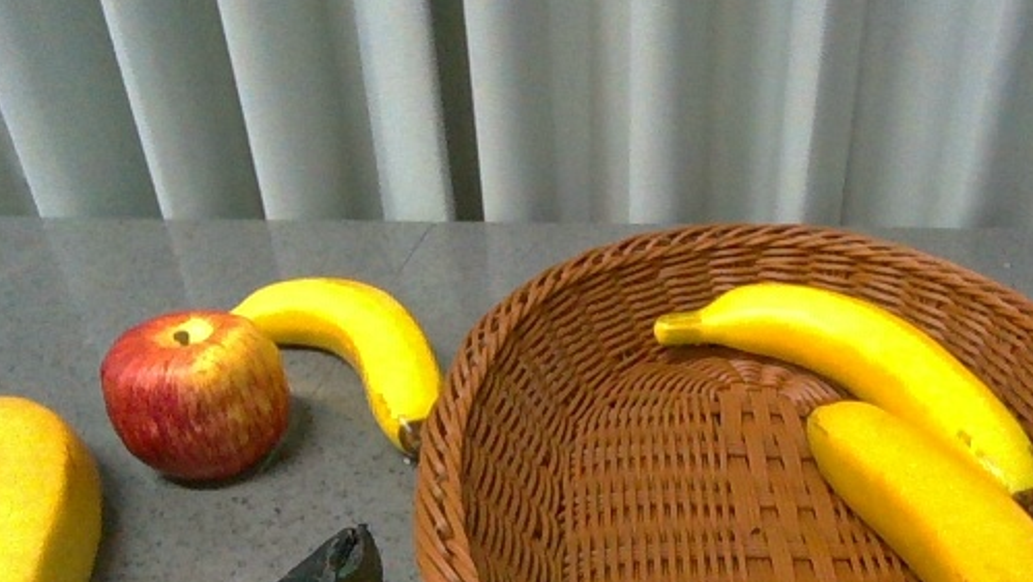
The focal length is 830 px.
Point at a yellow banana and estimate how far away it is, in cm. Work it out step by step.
Location: (829, 332)
Endpoints: (714, 300), (1025, 435)
Apparent size = √((1025 − 714)² + (435 − 300)²) = 339 px
True size ≈ 15.8 cm
Distance from the camera = focal length × true size ÷ apparent size = 830 × 15.8 ÷ 339 = 38.7 cm
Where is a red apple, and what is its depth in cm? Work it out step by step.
Location: (193, 380)
Endpoints: (182, 313), (210, 478)
Apparent size = √((210 − 182)² + (478 − 313)²) = 167 px
True size ≈ 7.3 cm
Distance from the camera = focal length × true size ÷ apparent size = 830 × 7.3 ÷ 167 = 36.3 cm
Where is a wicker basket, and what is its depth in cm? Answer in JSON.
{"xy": [648, 574], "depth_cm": 29.9}
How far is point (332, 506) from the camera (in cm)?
34.7
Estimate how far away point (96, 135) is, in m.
0.647
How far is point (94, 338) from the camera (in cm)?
47.7
